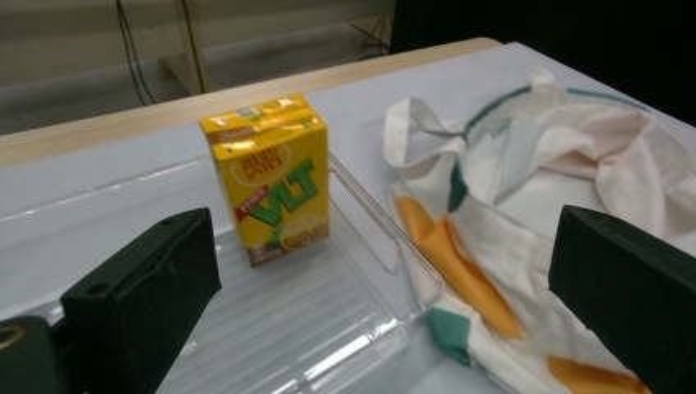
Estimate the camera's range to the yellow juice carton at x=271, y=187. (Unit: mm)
217
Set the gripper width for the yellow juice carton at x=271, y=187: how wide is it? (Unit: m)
0.064
